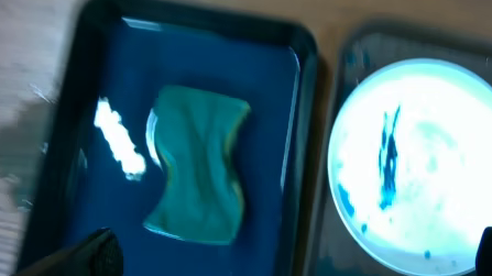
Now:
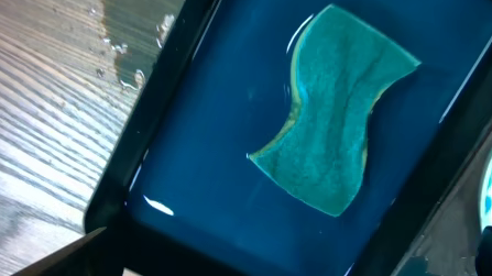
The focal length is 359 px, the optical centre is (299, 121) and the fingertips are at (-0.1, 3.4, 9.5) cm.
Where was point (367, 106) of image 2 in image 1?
[216, 146]
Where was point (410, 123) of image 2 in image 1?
[266, 151]
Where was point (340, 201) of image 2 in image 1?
[228, 228]
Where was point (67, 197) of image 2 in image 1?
out of view
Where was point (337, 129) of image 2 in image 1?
[204, 172]
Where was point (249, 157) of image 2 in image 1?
[143, 225]
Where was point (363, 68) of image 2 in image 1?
[206, 121]
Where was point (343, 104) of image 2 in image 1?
[202, 152]
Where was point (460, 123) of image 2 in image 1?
[299, 133]
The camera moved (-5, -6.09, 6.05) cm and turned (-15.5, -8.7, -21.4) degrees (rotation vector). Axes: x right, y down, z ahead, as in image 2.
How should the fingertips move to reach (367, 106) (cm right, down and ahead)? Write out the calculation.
Match in image 1: (216, 146)
Lens distortion: small
With the camera's turn undone = (216, 146) rotated by (15.5, 8.7, 21.4) degrees = (284, 28)
Disparity in x = 284 - 367 = -83 px
Pixels from centre = 284 - 299 = -15 px
Depth = (focal length · move right - pixels from centre · move ahead) / disparity = (359 · (-5) - (-15) · 6.05) / (-83) = (-1795 - (-90.75)) / (-83) = -1704.25 / (-83) = 20.5 cm
Right of the camera = (x - centre x) · depth / focal length = (367 - 299) · 20.5 / 359 = 3.9 cm
Down from the camera = (y - centre y) · depth / focal length = (106 - 121) · 20.5 / 359 = -0.9 cm
Offset = (right, down, depth) - fingertips = (3.9, -0.9, 20.5) - (-0.1, 3.4, 9.5) = (4.0, -4.3, 11.0) cm
Between the fingers? no
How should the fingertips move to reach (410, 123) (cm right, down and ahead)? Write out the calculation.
Match in image 1: (266, 151)
Lens distortion: small
With the camera's turn undone = (266, 151) rotated by (15.5, 8.7, 21.4) degrees = (329, 51)
Disparity in x = 329 - 410 = -81 px
Pixels from centre = 329 - 299 = 30 px
Depth = (focal length · move right - pixels from centre · move ahead) / disparity = (359 · (-5) - 30 · 6.05) / (-81) = (-1795 - 181.5) / (-81) = -1976.5 / (-81) = 24.4 cm
Right of the camera = (x - centre x) · depth / focal length = (410 - 299) · 24.4 / 359 = 7.5 cm
Down from the camera = (y - centre y) · depth / focal length = (123 - 121) · 24.4 / 359 = 0.1 cm
Offset = (right, down, depth) - fingertips = (7.5, 0.1, 24.4) - (-0.1, 3.4, 9.5) = (7.6, -3.3, 14.9) cm
Between the fingers? no
